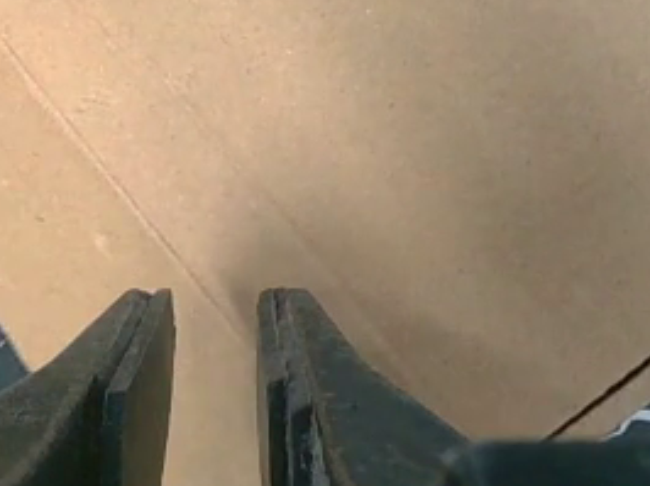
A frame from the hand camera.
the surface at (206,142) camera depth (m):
0.172
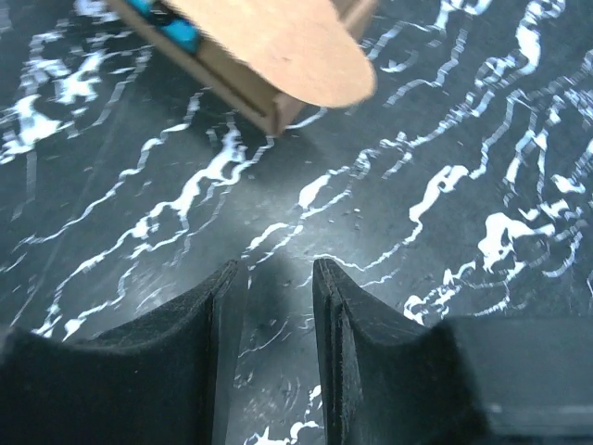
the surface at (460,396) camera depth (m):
0.031
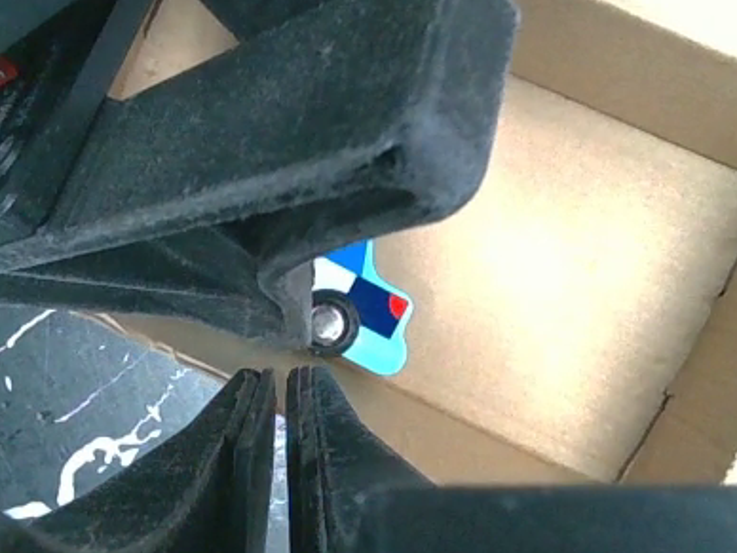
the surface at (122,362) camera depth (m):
0.215
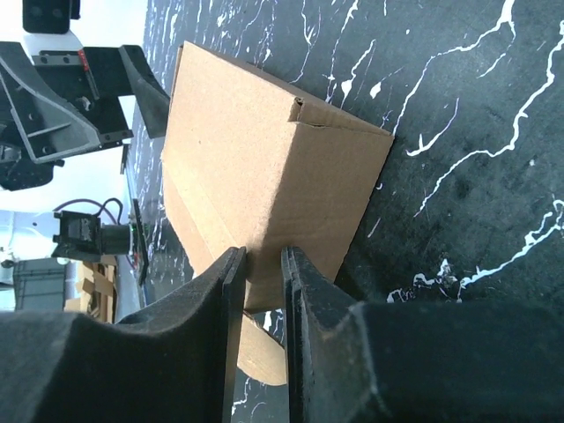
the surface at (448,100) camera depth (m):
0.126
